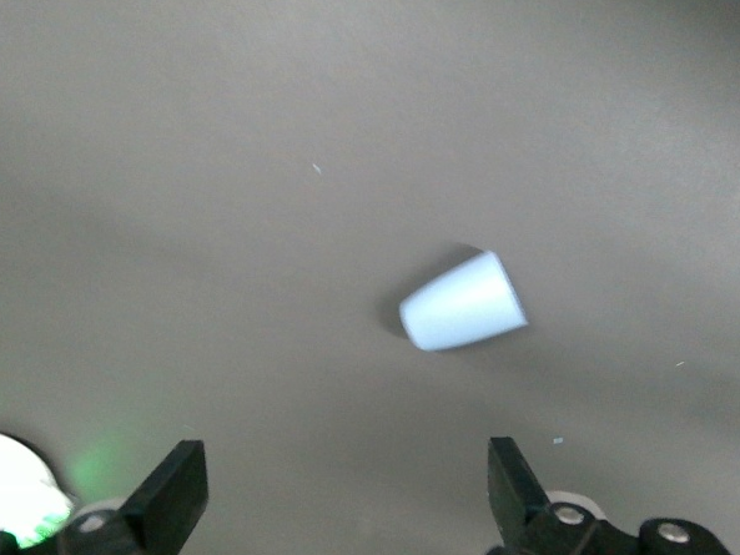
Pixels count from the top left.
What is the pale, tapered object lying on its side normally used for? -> It looks like a cup, which is normally used for holding drinks.
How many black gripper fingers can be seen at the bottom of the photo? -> Two
Is the separation between the point at column 424, row 211 and the camera under 1.1 m? Format: JSON -> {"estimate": true}
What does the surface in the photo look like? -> A plain, smooth grey surface
